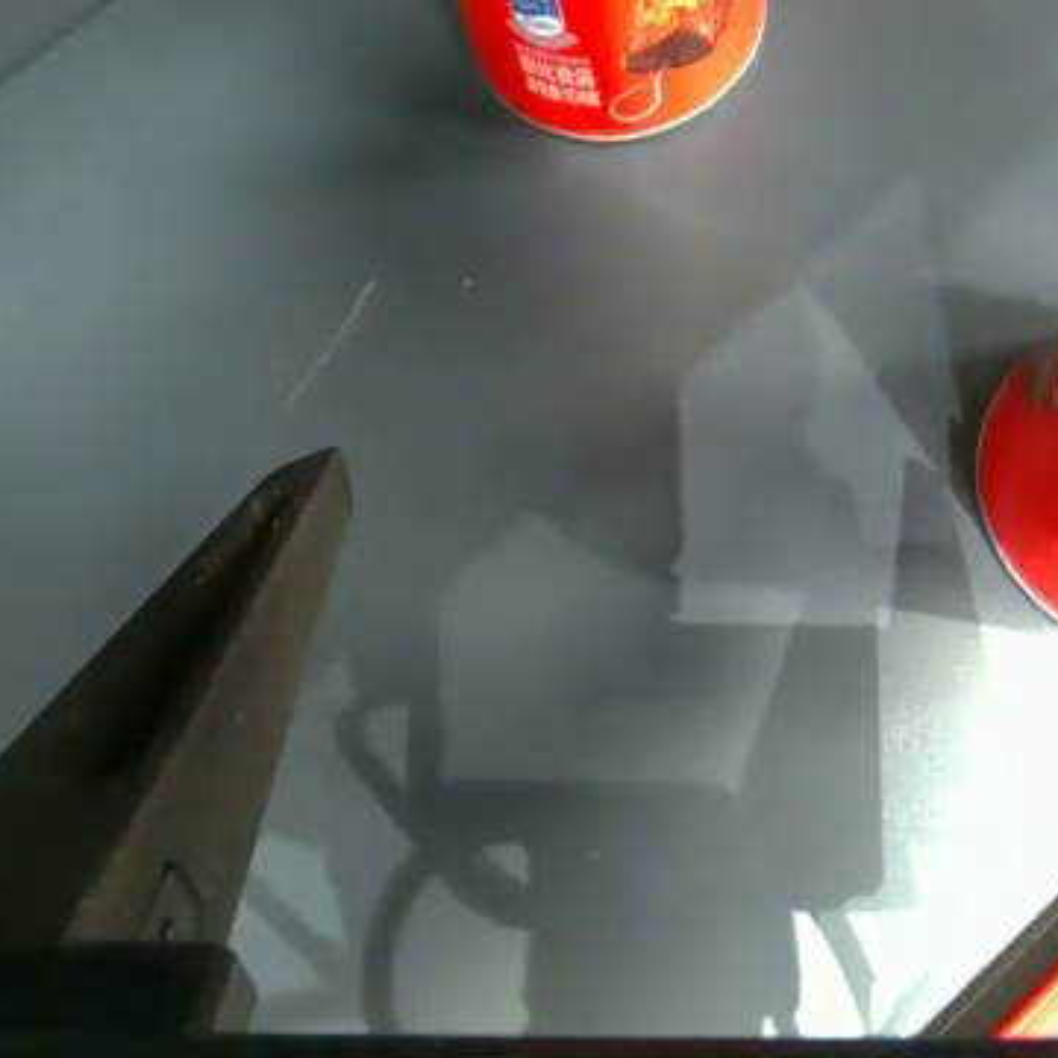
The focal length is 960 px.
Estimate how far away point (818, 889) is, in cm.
15.9
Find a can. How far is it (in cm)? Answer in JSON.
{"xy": [603, 69], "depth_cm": 18.0}
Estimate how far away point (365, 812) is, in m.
0.17
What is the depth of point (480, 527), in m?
0.17
